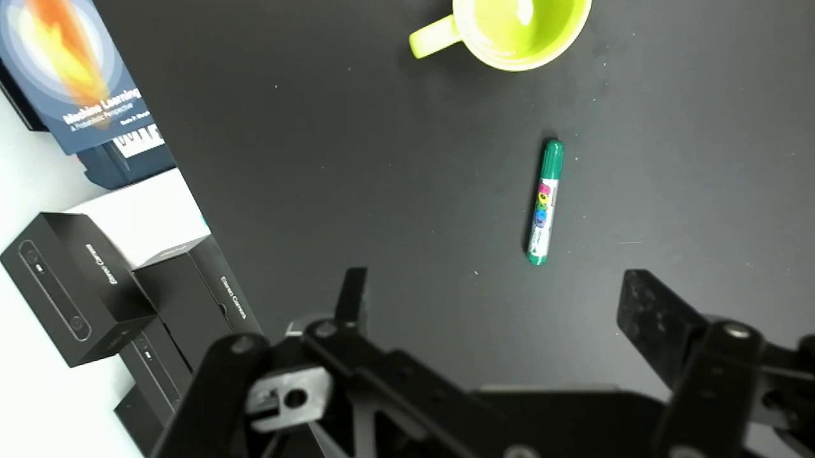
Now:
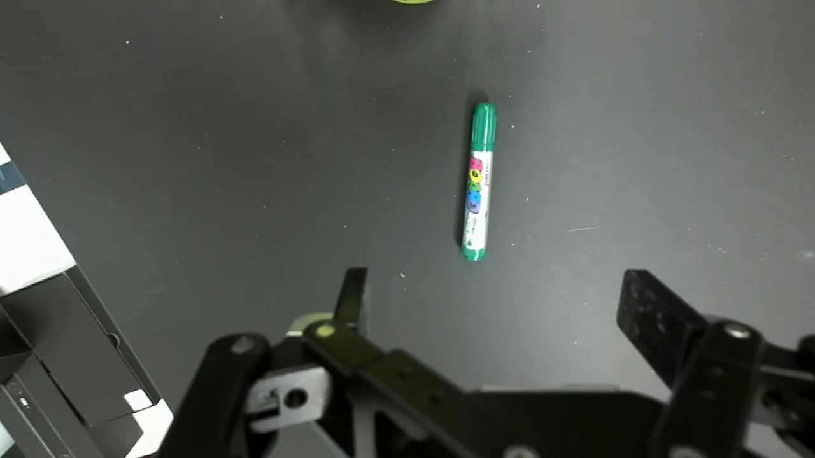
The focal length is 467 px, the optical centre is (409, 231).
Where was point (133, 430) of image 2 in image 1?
hidden
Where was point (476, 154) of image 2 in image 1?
[545, 181]
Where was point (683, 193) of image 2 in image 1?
[719, 217]
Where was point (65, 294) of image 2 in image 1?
[186, 270]
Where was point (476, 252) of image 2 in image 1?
[539, 258]
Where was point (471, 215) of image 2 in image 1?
[537, 228]
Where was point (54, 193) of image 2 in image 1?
[208, 198]
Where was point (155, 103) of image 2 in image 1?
[291, 132]
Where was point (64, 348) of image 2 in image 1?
[183, 313]
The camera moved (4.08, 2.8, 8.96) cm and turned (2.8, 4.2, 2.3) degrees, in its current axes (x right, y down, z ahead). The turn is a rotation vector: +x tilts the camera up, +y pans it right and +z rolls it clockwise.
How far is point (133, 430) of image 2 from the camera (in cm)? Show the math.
Match in image 1: hidden, so can't triangulate
Estimated depth ≈ 61.2 cm
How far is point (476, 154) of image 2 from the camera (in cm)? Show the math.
Match in image 1: (545, 181)
Lens distortion: small
With the camera's turn undone = (545, 181) rotated by (-2.8, -4.2, -2.3) degrees = (506, 200)
Shift in y = 200 − 154 = 46 px
Pixels from centre = 200 − 231 = -31 px
Depth = (focal length × move down − pixels from centre × move ahead) / shift = (467 × 2.8 − (-31) × 8.96) / 46 = (1307.6 − (-277.76)) / 46 = 1585.36 / 46 = 34.5 cm
